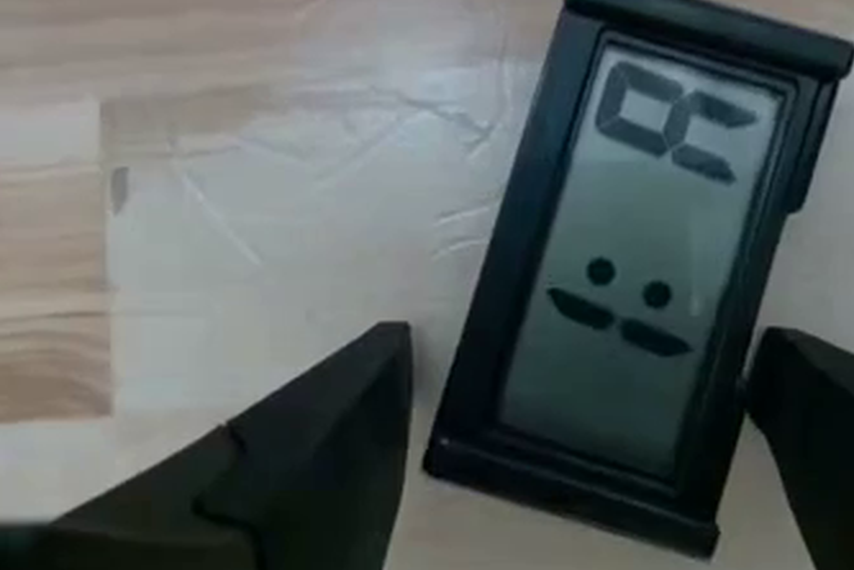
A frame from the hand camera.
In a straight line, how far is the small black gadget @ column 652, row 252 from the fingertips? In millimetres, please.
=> 18 mm
